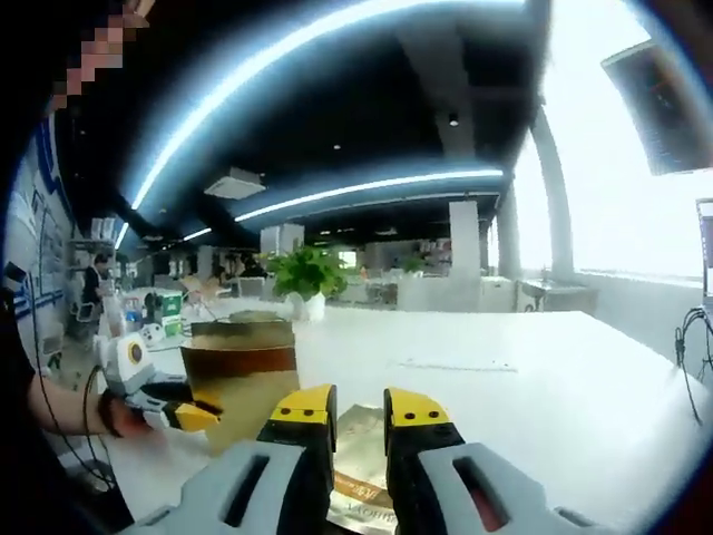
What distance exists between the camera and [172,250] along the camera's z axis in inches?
177.25

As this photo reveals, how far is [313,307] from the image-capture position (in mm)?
967

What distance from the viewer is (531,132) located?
2.107 metres

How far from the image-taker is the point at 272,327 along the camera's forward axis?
220 mm

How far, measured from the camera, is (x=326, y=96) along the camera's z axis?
198.8 centimetres

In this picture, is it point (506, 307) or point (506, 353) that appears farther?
point (506, 307)

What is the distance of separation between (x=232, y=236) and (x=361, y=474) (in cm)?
636.3

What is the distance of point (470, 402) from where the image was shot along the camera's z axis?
1.032ft

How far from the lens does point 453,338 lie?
66.7 cm

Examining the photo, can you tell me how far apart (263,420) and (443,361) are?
16.55 inches

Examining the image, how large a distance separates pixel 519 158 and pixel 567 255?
2.219 m

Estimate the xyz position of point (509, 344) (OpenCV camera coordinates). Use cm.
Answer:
(38.6, 19.4, 54.6)

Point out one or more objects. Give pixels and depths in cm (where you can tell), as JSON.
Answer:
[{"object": "wristband", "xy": [106, 418]}, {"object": "box", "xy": [240, 373], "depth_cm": 18.7}, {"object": "table", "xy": [535, 391], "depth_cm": 29.7}, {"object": "potted plant", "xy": [306, 279], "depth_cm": 88.8}, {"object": "gold foil packet", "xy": [359, 457], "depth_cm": 17.9}]

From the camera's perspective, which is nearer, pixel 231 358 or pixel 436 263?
pixel 231 358

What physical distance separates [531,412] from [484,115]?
3190 mm

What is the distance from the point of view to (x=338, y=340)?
27.67 inches

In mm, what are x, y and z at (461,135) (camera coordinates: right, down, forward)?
(1286, -1931, 2686)

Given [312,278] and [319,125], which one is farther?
[319,125]
